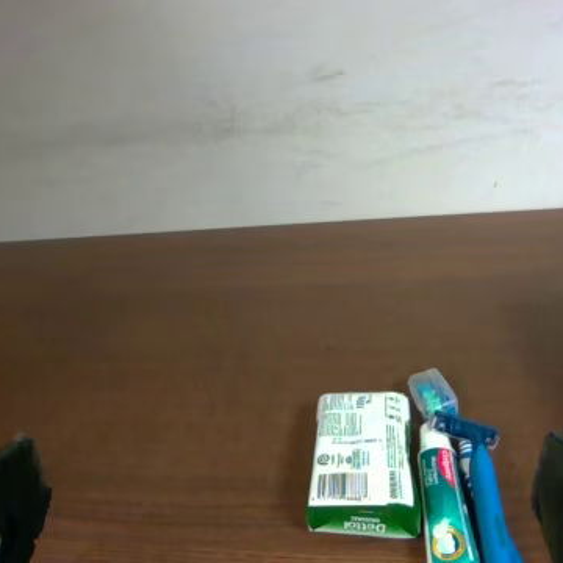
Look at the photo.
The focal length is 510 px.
<question>Is the toothpaste tube at (x=440, y=538) located at the right of the gripper, in this picture? Write 1 for yes and 0 for no.</question>
<answer>1</answer>
<question>Tell me the distance between the camera and the toothpaste tube at (x=440, y=538). Answer in millimetres. Digits only.</question>
<answer>241</answer>
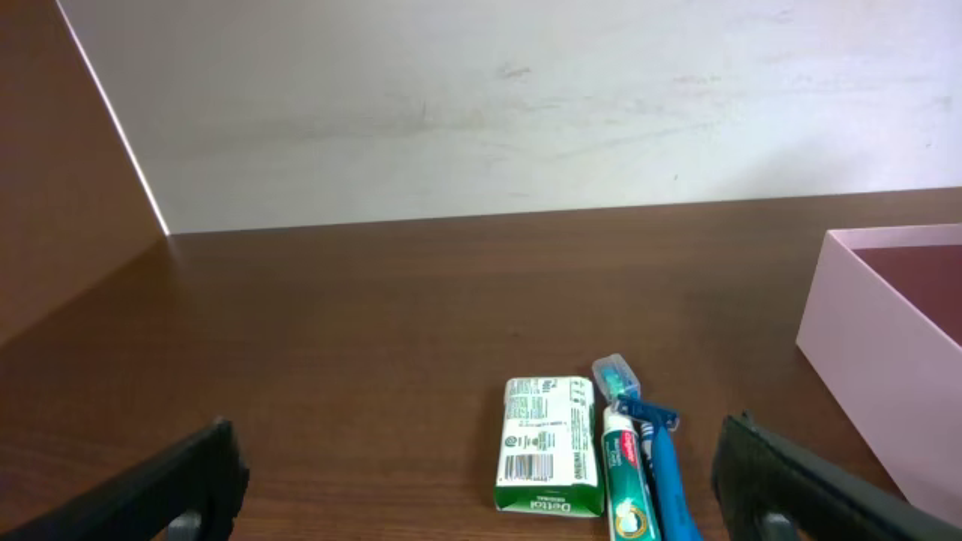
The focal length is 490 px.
<question>Is the toothpaste tube at (x=633, y=498) located at the right of the gripper, in this picture? Write 1 for yes and 0 for no.</question>
<answer>1</answer>
<question>Tell me the distance between the camera and the toothpaste tube at (x=633, y=498). Answer in millimetres. Digits only.</question>
<answer>247</answer>
